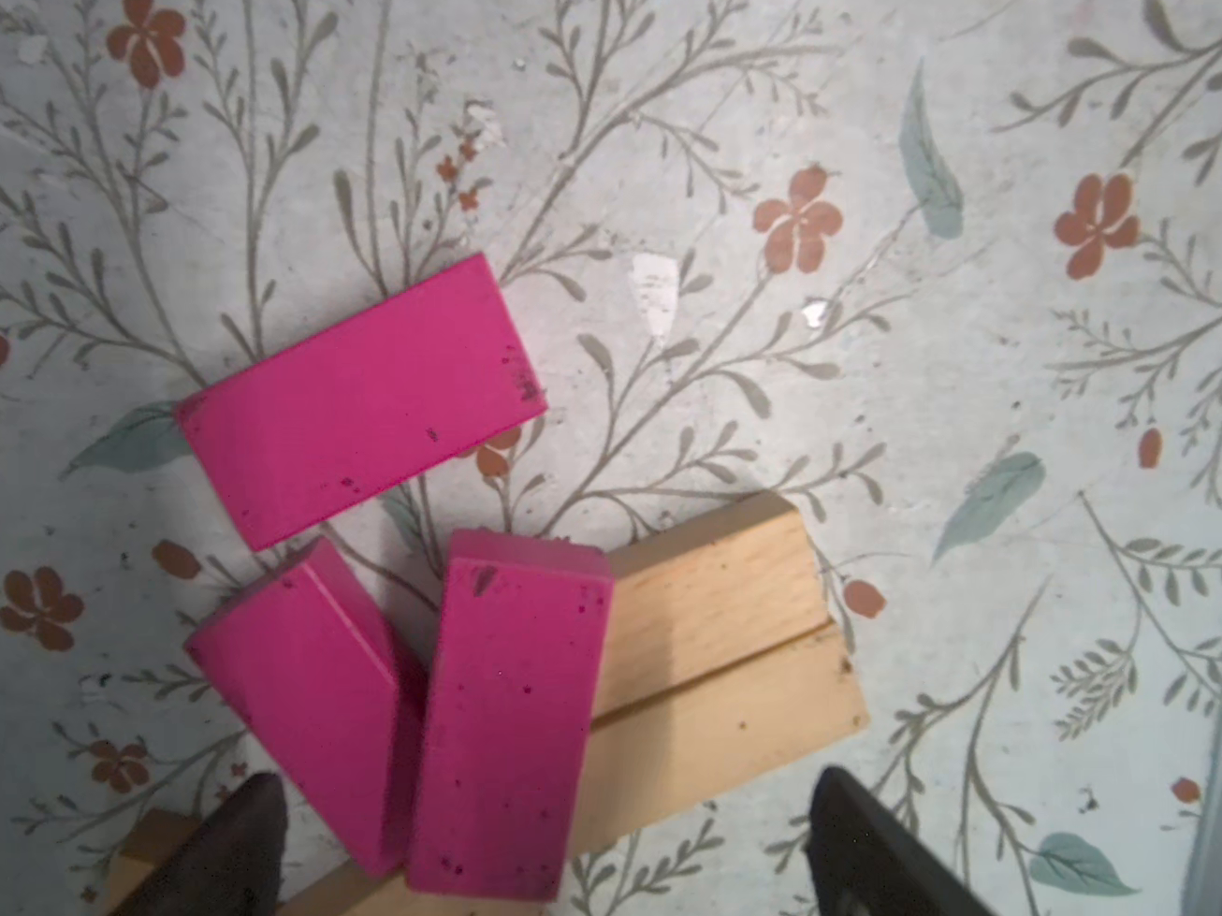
Operator: How far does the purple block at [398, 389] extend at its longest in centimeters? Round it.
Robot: 6 centimeters
